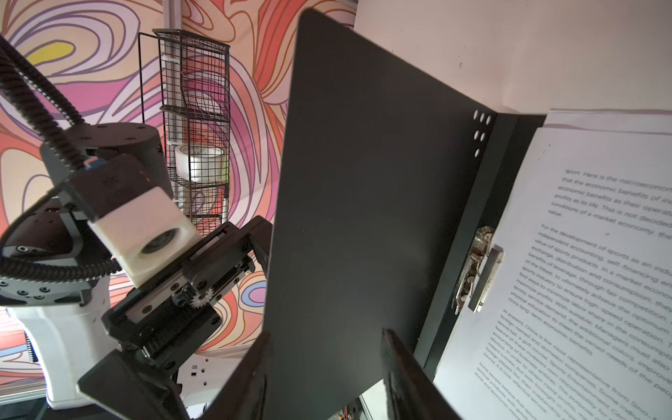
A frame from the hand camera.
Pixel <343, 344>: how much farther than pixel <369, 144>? That's about 0.069 m.
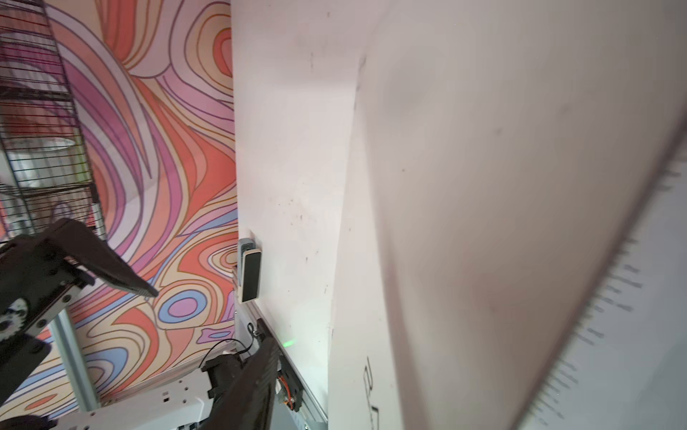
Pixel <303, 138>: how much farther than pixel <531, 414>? That's about 0.178 m.
